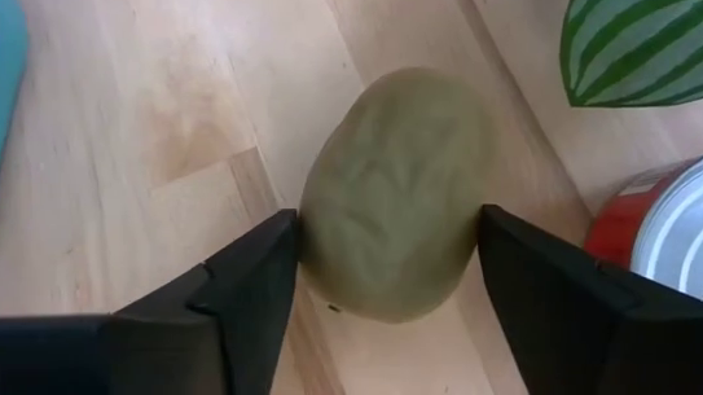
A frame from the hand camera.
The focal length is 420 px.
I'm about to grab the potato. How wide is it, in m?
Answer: Approx. 0.044 meters
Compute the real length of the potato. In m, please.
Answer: Approx. 0.065 meters
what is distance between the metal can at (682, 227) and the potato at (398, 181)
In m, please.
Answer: Approx. 0.073 meters
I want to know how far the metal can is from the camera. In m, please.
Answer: Approx. 0.105 meters
